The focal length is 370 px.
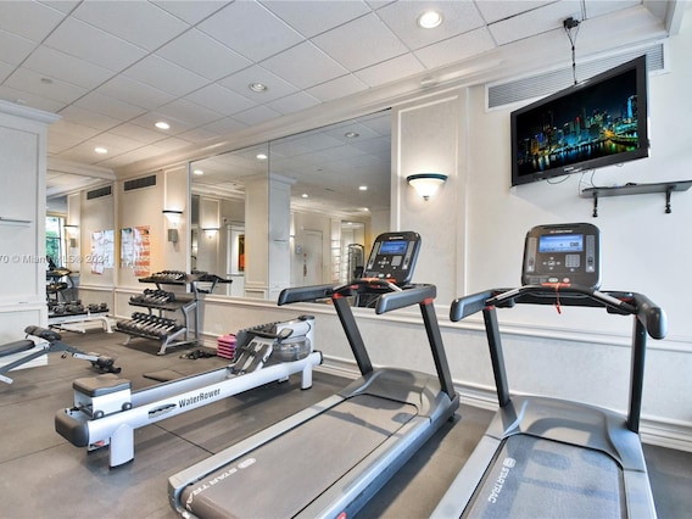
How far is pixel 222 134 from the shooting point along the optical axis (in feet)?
18.6

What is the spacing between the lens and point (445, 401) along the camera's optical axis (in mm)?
2954

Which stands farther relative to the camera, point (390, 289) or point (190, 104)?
point (190, 104)

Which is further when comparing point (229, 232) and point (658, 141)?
point (229, 232)

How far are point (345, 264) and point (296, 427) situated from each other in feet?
12.0

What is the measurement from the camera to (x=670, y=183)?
2.67 meters

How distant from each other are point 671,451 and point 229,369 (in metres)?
3.62

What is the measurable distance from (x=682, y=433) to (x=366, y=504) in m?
2.43

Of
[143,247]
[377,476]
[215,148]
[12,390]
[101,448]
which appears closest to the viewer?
[377,476]

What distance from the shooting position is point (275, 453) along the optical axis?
2234 millimetres

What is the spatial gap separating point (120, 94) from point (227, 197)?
7.70 feet

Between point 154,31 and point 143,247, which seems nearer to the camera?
point 154,31

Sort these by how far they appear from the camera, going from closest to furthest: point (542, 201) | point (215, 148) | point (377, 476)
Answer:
1. point (377, 476)
2. point (542, 201)
3. point (215, 148)

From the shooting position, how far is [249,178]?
20.0 ft

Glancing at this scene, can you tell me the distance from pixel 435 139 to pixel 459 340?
80.9 inches

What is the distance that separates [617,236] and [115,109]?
221 inches

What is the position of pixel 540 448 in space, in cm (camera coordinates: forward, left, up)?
(221, -115, -112)

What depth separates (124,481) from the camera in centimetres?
228

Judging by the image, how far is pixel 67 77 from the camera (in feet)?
12.7

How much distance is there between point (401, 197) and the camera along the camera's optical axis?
161 inches

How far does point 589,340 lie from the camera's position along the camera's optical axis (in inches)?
120

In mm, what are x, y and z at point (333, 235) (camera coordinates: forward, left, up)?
(6361, 224, 409)

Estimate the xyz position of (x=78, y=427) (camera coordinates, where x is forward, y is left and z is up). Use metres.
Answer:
(2.29, 1.66, -1.04)
